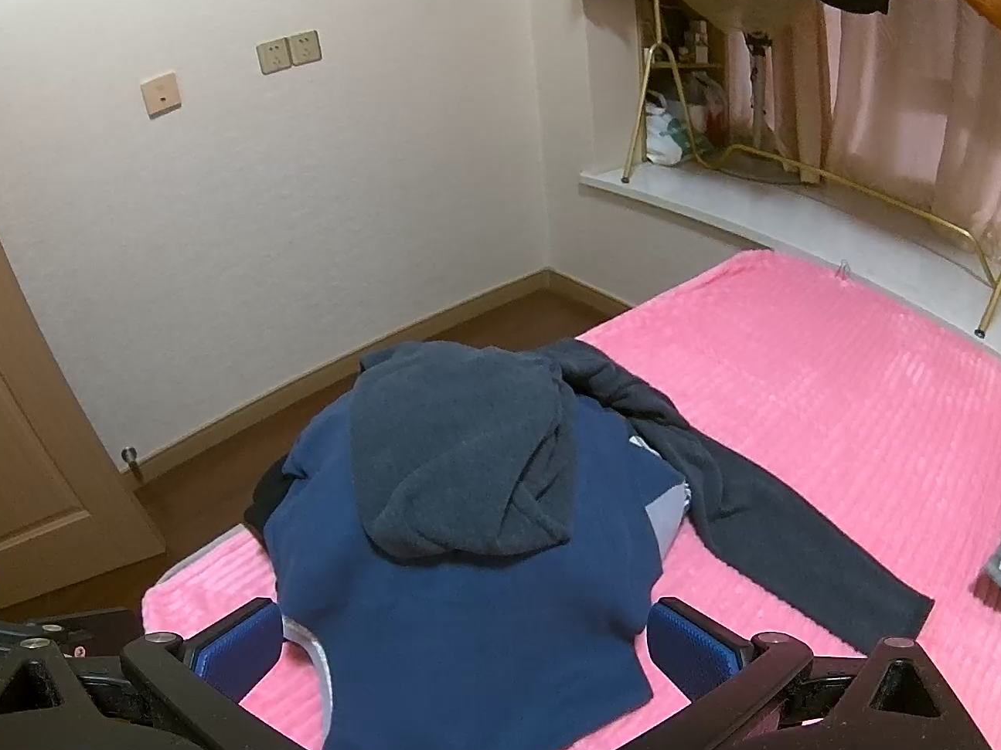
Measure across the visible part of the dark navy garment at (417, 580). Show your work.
True size ≈ 34.5 cm
Endpoints: (277, 578), (652, 584)
Size in pixels = √((652 − 277)² + (584 − 578)²) = 375 px
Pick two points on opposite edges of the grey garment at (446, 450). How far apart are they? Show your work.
True size ≈ 20.2 cm
Endpoints: (351, 452), (574, 448)
Size in pixels = √((574 − 351)² + (452 − 448)²) = 223 px
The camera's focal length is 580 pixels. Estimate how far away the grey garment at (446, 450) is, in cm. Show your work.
Depth = focal length × true size ÷ size in pixels = 580 × 20.2 ÷ 223 = 52.5 cm
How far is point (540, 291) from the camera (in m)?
2.100
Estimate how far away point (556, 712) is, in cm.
45.0
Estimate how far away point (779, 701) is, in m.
0.070
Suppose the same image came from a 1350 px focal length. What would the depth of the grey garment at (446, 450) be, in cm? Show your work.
Depth = focal length × true size ÷ size in pixels = 1350 × 20.2 ÷ 223 = 122.3 cm
